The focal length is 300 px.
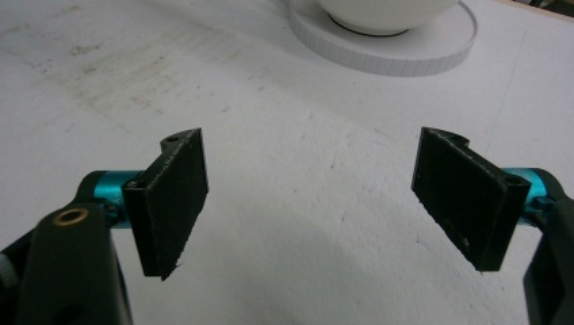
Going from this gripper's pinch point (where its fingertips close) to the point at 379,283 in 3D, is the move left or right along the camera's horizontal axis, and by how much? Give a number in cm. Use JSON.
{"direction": "right", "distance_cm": 3.2}

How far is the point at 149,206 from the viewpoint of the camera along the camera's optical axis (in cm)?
7.1

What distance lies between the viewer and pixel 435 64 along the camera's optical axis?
22.3cm

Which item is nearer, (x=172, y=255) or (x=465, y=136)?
(x=172, y=255)

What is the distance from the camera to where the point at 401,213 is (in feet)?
0.497

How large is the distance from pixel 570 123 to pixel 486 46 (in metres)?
0.098

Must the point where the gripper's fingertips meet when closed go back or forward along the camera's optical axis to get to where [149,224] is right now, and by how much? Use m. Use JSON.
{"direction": "back", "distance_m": 0.041}

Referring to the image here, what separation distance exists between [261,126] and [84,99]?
12.0cm

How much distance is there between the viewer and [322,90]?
20.9 centimetres

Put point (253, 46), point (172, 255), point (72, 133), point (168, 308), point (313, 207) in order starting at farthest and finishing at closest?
point (253, 46) → point (72, 133) → point (313, 207) → point (168, 308) → point (172, 255)

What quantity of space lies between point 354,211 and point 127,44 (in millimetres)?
218

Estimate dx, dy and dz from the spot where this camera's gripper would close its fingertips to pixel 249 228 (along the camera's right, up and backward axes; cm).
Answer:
(-2.7, -2.5, -2.9)

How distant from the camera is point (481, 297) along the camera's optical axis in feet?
0.417

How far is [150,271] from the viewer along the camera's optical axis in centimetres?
7.5

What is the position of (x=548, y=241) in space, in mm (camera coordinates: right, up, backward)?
(59, -18, -66)

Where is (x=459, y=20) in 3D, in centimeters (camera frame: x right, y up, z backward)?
(15.3, 12.5, -25.9)

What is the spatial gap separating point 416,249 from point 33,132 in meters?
0.223

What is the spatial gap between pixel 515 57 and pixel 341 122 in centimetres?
18.4

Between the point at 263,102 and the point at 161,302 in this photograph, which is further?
the point at 263,102

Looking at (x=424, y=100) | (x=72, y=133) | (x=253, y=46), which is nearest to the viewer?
(x=72, y=133)

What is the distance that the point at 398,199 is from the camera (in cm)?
15.6

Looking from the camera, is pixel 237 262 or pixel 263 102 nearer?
pixel 237 262

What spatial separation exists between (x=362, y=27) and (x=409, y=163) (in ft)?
0.392

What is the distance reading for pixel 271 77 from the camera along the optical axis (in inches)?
8.45

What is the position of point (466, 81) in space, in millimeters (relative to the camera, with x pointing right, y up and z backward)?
(139, 62, -225)

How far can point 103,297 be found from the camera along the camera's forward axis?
1.86 inches

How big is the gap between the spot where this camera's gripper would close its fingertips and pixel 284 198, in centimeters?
4.4
